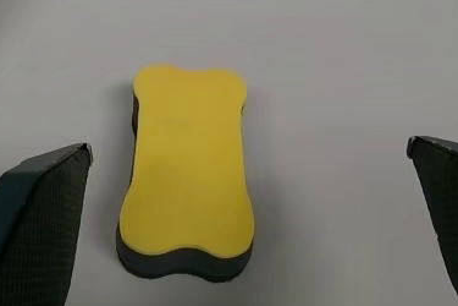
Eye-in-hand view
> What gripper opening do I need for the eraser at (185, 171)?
Somewhere near 31 mm.
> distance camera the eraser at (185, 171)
It's 134 mm away.
